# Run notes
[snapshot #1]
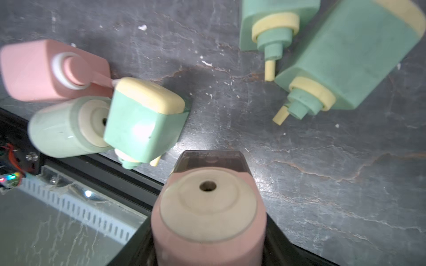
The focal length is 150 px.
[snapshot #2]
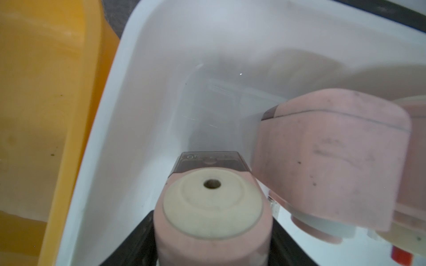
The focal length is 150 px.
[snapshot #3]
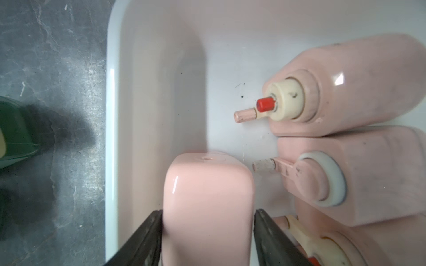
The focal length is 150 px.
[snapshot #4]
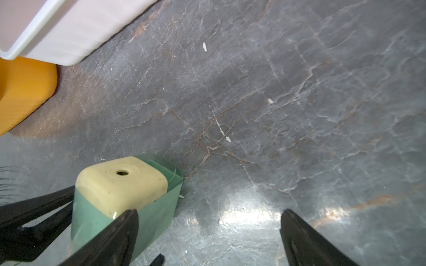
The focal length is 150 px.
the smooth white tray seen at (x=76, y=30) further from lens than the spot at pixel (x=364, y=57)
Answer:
Yes.
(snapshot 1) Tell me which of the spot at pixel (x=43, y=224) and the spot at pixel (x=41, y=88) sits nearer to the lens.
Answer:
spot at pixel (x=41, y=88)
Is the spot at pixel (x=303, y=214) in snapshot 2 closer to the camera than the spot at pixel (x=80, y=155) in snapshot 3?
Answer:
Yes.
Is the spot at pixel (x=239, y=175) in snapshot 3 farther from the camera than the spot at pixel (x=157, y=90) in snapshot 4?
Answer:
No.
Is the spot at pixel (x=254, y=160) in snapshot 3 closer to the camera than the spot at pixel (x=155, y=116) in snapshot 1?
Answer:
No.
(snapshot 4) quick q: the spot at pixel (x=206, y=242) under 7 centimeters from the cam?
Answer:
No.
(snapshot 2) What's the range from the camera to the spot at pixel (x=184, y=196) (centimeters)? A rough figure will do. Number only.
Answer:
7
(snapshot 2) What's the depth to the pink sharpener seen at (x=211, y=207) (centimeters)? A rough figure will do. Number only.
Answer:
6
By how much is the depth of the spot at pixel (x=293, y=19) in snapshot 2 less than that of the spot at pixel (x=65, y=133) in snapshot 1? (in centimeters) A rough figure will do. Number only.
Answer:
5
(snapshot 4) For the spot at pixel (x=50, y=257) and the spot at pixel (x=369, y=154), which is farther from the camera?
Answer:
spot at pixel (x=50, y=257)
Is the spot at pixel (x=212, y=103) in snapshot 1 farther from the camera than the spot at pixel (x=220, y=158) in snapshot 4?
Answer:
Yes.
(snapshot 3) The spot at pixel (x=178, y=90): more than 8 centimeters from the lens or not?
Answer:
Yes.
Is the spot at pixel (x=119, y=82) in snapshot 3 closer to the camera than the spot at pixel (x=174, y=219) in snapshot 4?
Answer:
Yes.
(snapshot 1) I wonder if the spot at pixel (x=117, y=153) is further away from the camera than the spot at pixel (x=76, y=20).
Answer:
No.
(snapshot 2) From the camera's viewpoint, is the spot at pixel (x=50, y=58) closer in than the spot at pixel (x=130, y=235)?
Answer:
No.
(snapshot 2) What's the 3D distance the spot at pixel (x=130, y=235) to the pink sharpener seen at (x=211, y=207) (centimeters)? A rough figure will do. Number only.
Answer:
4
